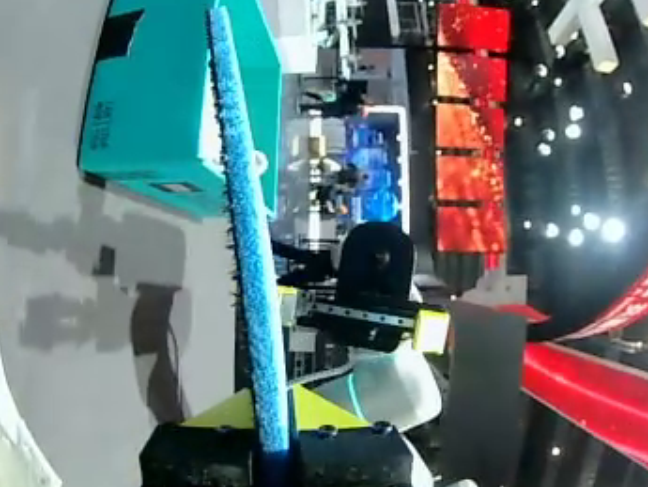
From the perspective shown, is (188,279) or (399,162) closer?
(188,279)

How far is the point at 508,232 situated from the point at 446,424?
167.32 inches

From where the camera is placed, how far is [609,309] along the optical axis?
396.4 centimetres

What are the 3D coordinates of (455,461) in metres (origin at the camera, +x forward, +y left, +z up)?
(2.224, -0.883, -1.416)

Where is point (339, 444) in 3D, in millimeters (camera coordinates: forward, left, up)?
(81, -4, -45)

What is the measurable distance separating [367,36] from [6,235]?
646.3 centimetres

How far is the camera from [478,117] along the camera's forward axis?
5.697 metres

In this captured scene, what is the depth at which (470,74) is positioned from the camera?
563.8cm

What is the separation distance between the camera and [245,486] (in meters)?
0.068

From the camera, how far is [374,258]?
34.0cm

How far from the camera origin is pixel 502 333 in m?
2.223

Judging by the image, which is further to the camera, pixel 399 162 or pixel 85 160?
pixel 399 162

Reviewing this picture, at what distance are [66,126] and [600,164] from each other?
18.171ft

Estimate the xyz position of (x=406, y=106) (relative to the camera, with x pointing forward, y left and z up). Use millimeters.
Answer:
(5783, -1290, 2099)

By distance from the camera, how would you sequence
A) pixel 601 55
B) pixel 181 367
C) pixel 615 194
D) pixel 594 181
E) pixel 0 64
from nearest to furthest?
pixel 0 64 < pixel 181 367 < pixel 601 55 < pixel 615 194 < pixel 594 181

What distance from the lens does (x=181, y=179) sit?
15.62 inches

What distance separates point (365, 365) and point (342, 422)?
39.8 cm

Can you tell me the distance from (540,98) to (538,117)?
301 millimetres

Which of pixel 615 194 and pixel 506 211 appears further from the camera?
pixel 506 211

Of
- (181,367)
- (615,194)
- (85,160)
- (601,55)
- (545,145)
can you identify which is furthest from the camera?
(545,145)

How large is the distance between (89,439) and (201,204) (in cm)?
35.8

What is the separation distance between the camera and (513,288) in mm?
5638

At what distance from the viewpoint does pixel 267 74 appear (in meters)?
0.703
